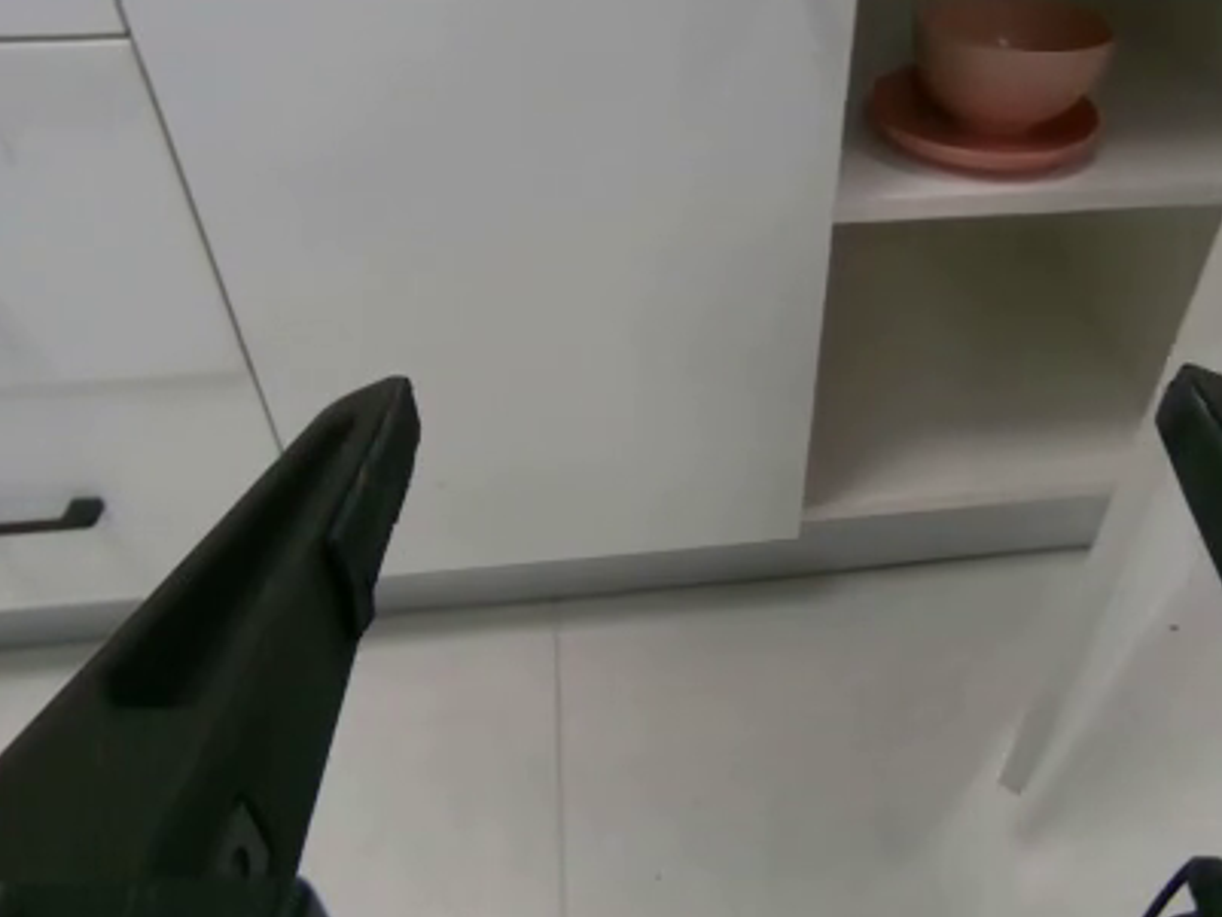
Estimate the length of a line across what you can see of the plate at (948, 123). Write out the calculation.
Physical span ≈ 16.9 cm
Opposite edges: (865, 109), (1096, 150)
Apparent span = √((1096 − 865)² + (150 − 109)²) = 235 px
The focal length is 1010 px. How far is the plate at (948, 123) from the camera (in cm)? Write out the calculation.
Depth = focal length × physical span ÷ apparent span = 1010 × 16.9 ÷ 235 = 72.6 cm
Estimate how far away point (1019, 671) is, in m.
0.884
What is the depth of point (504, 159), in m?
0.600
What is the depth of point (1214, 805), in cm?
80.4
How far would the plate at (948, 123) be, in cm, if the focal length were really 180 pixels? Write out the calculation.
Depth = focal length × physical span ÷ apparent span = 180 × 16.9 ÷ 235 = 12.9 cm
